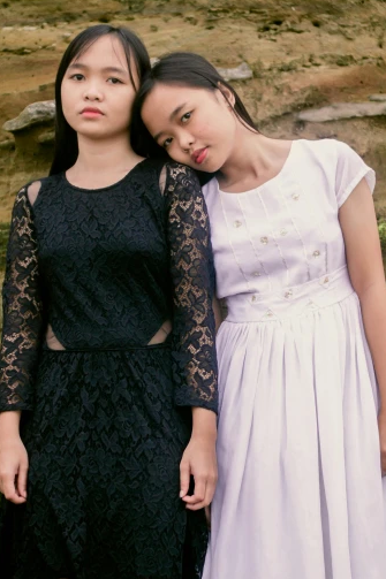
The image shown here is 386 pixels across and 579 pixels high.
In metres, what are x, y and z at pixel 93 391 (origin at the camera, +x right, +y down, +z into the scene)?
(-0.29, 0.30, 2.37)

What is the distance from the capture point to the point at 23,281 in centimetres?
252

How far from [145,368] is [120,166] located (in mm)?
669

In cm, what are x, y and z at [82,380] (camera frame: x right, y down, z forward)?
(-33, 27, 239)

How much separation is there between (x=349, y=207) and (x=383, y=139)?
1019mm

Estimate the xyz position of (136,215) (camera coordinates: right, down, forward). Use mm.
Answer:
(-174, -227, 2463)

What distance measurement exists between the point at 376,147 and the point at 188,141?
49.2 inches

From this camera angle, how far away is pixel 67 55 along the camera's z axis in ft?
8.48

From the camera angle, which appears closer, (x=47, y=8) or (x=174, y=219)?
(x=174, y=219)

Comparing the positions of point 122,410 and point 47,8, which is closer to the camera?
point 122,410

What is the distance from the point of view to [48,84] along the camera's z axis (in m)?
3.53

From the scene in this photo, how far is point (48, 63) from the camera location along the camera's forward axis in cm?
355

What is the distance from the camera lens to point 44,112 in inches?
133

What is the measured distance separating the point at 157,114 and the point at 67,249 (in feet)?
1.65

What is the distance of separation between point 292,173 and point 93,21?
152 cm

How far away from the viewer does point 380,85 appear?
11.6 feet

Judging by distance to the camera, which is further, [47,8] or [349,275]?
[47,8]

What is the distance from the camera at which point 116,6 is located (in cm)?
358

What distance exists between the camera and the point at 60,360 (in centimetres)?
245

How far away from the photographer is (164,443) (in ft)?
7.63

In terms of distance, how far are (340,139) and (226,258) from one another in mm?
1168
